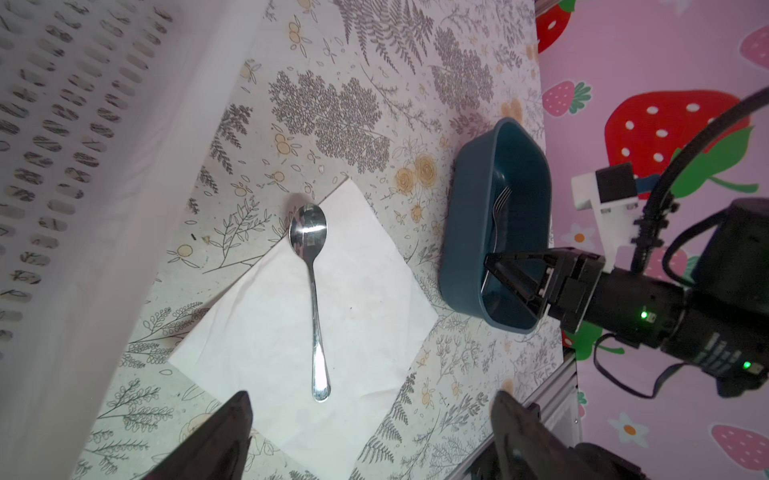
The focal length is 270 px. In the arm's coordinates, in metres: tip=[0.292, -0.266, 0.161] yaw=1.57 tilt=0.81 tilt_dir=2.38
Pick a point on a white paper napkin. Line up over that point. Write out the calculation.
White paper napkin: at (257, 333)
Going straight down, the gripper lands at: (259, 335)
Gap right in the image ≈ -0.002 m
Gap up in the image ≈ 0.002 m
Image right, in the arm's axes = (cos(yaw), sin(yaw)) = (cos(1.57), sin(1.57)) = (0.001, 1.000)
Image up, in the arm's axes = (-sin(yaw), cos(yaw)) = (-1.000, 0.001)
Move = gap right · image right + gap up · image up = -0.002 · (0.001, 1.000) + 0.002 · (-1.000, 0.001) = (-0.002, -0.002) m
New position = tip + move = (0.292, -0.266) + (-0.002, -0.002) = (0.290, -0.268) m
Length of the move = √((-0.002)² + (-0.002)²) = 0.003 m
Lined up before moving (within 0.02 m)? 0.003 < 0.02, so yes
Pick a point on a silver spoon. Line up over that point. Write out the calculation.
Silver spoon: at (313, 291)
Going straight down, the gripper lands at: (259, 335)
Gap right in the image ≈ 0.044 m
Gap up in the image ≈ 0.031 m
Image right, in the arm's axes = (cos(yaw), sin(yaw)) = (cos(1.57), sin(1.57)) = (0.001, 1.000)
Image up, in the arm's axes = (-sin(yaw), cos(yaw)) = (-1.000, 0.001)
Move = gap right · image right + gap up · image up = 0.044 · (0.001, 1.000) + 0.031 · (-1.000, 0.001) = (-0.031, 0.044) m
New position = tip + move = (0.292, -0.266) + (-0.031, 0.044) = (0.261, -0.222) m
Length of the move = √((-0.031)² + 0.044²) = 0.054 m
Lined up before moving (within 0.02 m)? 0.054 ≥ 0.02, so no
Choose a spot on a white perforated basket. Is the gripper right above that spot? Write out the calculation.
White perforated basket: at (83, 125)
Going straight down, the gripper lands at: (259, 335)
Gap right in the image ≈ -0.105 m
Gap up in the image ≈ 0.128 m
Image right, in the arm's axes = (cos(yaw), sin(yaw)) = (cos(1.57), sin(1.57)) = (0.001, 1.000)
Image up, in the arm's axes = (-sin(yaw), cos(yaw)) = (-1.000, 0.001)
Move = gap right · image right + gap up · image up = -0.105 · (0.001, 1.000) + 0.128 · (-1.000, 0.001) = (-0.128, -0.105) m
New position = tip + move = (0.292, -0.266) + (-0.128, -0.105) = (0.164, -0.371) m
Length of the move = √((-0.128)² + (-0.105)²) = 0.166 m
Lined up (within 0.02 m)? 0.166 ≥ 0.02, so no
